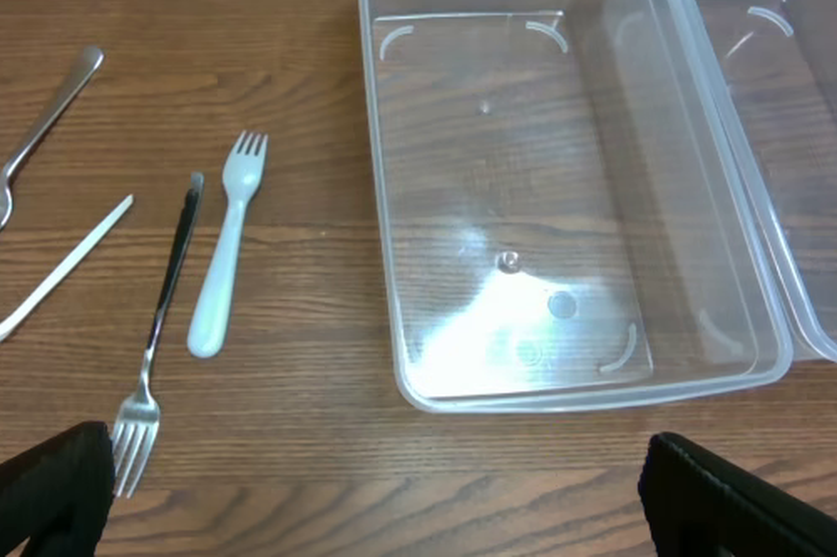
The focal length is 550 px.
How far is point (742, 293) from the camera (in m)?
0.266
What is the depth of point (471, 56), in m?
0.414
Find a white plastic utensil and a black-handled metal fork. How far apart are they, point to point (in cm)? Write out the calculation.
White plastic utensil: at (241, 173), depth ≈ 36.3 cm
Black-handled metal fork: at (138, 413), depth ≈ 31.5 cm
Difference in the image plane ≈ 15.5 cm
Depth difference = 36.3 - 31.5 = 4.8 cm
Straight-line distance = √(difference in the image plane² + depth difference²) = √(15.5² + 4.8²) = 16.2 cm
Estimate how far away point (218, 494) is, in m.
0.304
